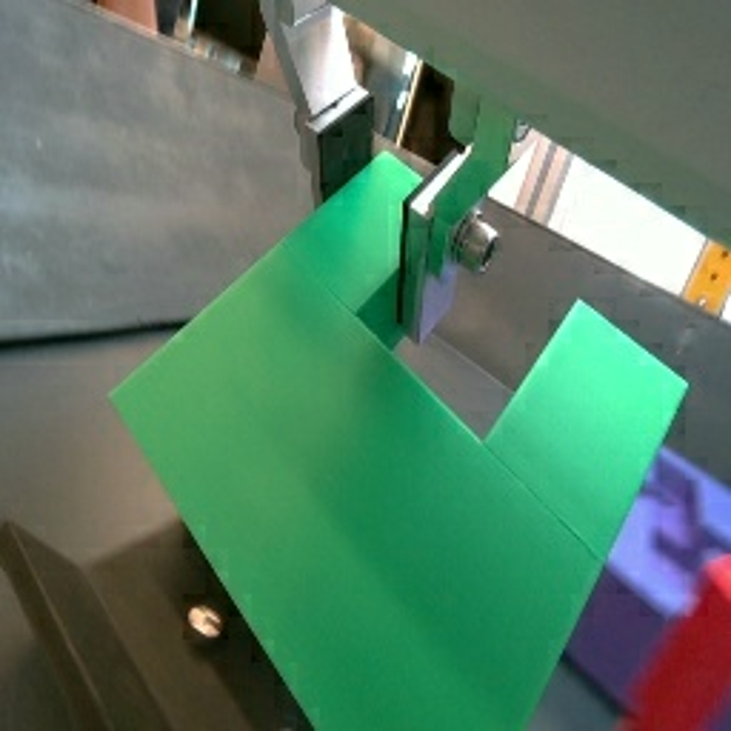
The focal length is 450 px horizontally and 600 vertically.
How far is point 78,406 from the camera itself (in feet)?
0.831

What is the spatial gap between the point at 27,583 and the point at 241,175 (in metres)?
0.370

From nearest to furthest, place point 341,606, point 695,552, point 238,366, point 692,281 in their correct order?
point 341,606 < point 238,366 < point 695,552 < point 692,281

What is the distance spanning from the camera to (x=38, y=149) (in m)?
0.301

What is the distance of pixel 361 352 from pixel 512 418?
0.037 meters

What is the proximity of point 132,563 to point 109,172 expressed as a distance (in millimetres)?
249

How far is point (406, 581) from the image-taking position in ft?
0.287

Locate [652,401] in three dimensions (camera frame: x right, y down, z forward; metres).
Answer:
(0.069, 0.006, 0.103)

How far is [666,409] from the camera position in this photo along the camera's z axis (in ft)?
0.335

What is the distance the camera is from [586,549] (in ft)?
0.291

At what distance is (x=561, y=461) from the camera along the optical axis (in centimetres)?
9.6

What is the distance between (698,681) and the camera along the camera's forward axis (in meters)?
0.157

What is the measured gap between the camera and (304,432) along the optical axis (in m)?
0.102

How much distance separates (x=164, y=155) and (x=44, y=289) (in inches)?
5.65

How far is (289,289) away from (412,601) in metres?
0.066

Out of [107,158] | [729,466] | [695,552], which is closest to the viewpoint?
[695,552]

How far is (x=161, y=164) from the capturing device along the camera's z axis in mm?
375

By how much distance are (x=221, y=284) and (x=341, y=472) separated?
328 millimetres

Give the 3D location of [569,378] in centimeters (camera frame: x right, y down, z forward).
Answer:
(5.0, 0.2, 10.5)

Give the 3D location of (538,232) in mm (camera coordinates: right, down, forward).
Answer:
(216, -119, 531)

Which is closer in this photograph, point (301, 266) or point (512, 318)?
point (301, 266)

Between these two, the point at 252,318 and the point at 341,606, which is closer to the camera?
the point at 341,606

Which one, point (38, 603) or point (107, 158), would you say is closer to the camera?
point (38, 603)
